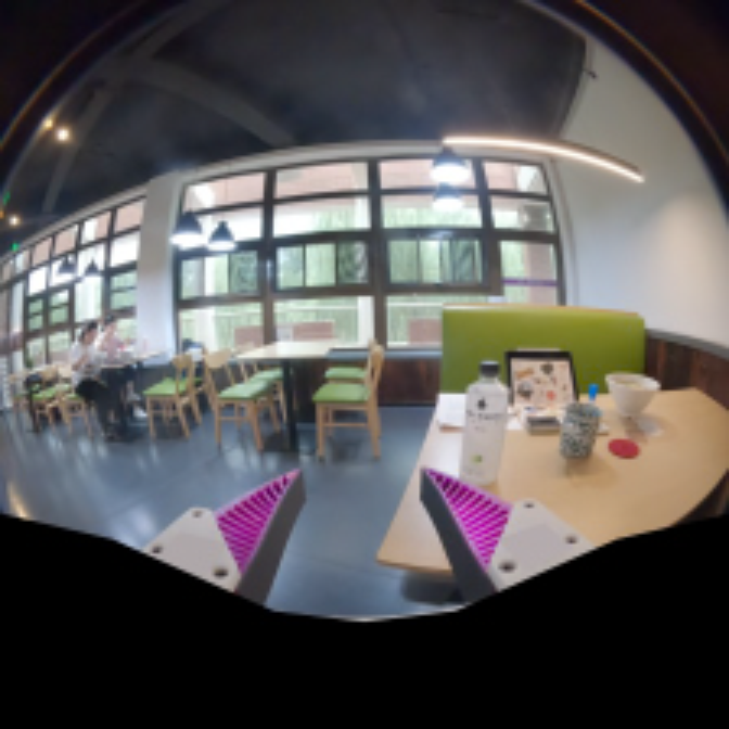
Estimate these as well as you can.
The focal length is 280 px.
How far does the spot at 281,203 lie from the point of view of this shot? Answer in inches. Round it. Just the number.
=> 121
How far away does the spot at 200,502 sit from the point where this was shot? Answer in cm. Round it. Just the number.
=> 135
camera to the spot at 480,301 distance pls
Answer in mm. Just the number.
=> 3070
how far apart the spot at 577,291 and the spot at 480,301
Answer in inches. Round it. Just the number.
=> 49
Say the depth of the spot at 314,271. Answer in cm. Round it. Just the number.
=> 326
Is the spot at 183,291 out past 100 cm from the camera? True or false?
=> True
